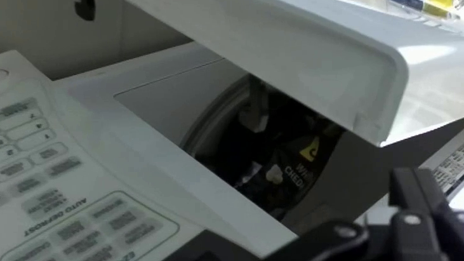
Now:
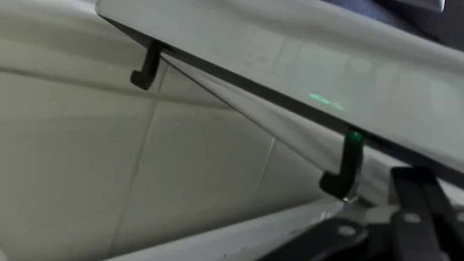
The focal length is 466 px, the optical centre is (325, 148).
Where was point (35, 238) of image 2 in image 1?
[46, 43]
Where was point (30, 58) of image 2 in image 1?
out of view
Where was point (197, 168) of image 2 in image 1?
out of view
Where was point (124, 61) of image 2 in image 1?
out of view
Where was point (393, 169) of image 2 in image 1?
moved
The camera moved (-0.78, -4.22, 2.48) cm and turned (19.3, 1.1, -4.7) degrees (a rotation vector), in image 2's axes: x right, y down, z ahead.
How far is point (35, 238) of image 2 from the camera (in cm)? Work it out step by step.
In image 1: (46, 43)
Lens distortion: small
With the camera's turn undone = (46, 43) rotated by (-19.3, -1.1, 4.7) degrees = (44, 179)
Disparity in y = 179 - 238 = -59 px
Pixels from centre = 179 - 148 = 31 px
Depth = (focal length * move down - pixels from centre * move ahead) / disparity = (466 * (-4.22) - 31 * 2.48) / (-59) = (-1966.52 - 76.88) / (-59) = -2043.4 / (-59) = 34.6 cm
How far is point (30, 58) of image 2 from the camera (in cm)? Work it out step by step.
In image 1: out of view, so can't triangulate
Depth ≈ 29.9 cm
